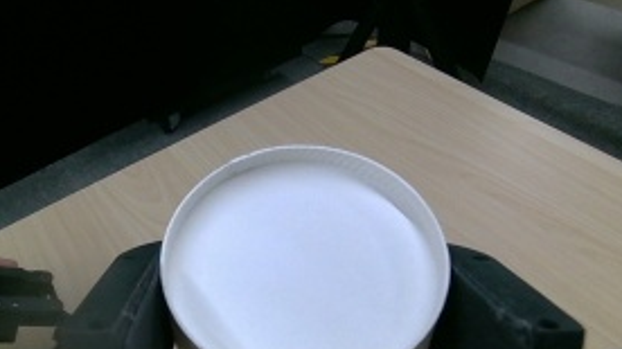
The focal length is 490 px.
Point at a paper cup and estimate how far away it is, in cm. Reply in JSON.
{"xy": [303, 253], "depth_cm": 8.7}
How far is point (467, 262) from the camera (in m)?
0.09
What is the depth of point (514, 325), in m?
0.07
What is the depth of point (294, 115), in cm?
52.8
